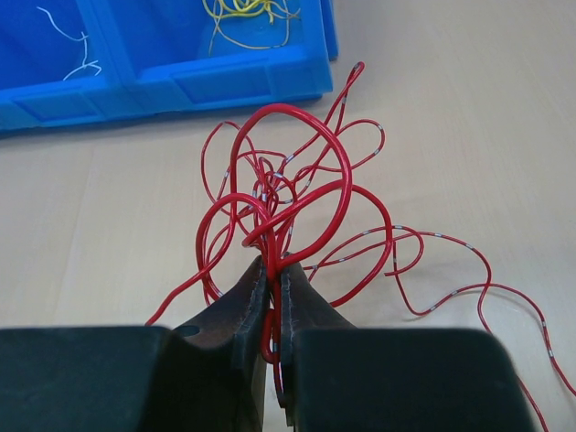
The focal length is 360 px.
From the camera's point of view, which is nearer: the surface at (278, 32) or the surface at (513, 340)?
A) the surface at (513, 340)
B) the surface at (278, 32)
=> A
The surface at (154, 344) — depth?
A) 2 cm
B) 3 cm
=> B
what's the real distance the surface at (278, 32) to the surface at (189, 189)
A) 17 cm
B) 12 cm
=> A
How far off is the surface at (180, 16) from whoever took this picture?
A) 32 cm
B) 59 cm
C) 18 cm
D) 10 cm
=> A
Report the depth value at the surface at (88, 262).
A) 27 cm
B) 47 cm
=> A
How far away does the surface at (161, 47) sit from the point where this was shot?
A) 288 cm
B) 134 cm
C) 29 cm
D) 63 cm
=> C
What is the distance between the camera and the surface at (189, 189)?
A) 28 cm
B) 14 cm
=> A
